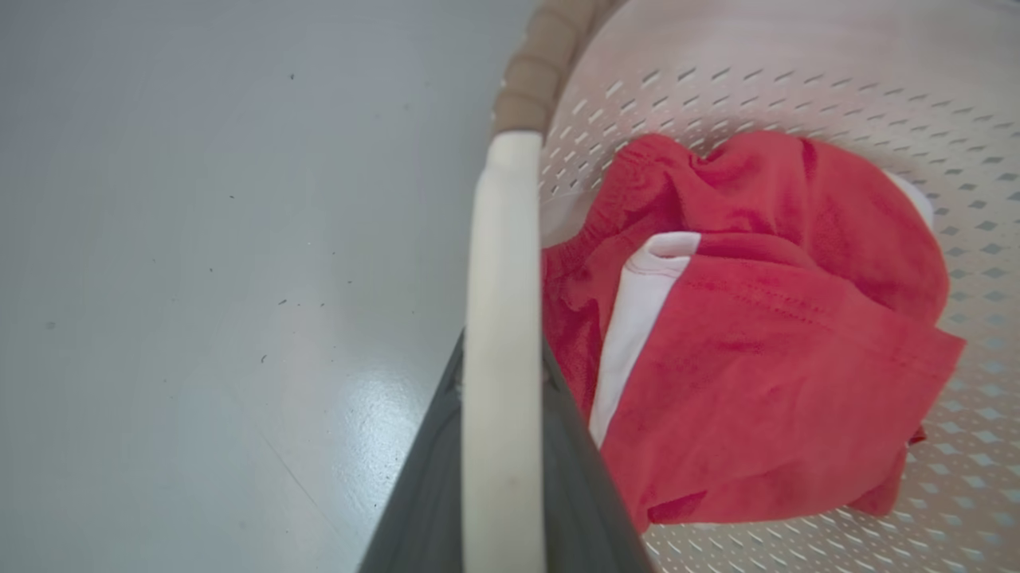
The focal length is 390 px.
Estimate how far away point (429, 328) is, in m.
0.22
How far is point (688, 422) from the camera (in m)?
0.14
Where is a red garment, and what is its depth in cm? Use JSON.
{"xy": [791, 372], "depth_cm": 13.4}
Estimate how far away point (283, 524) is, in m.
0.20
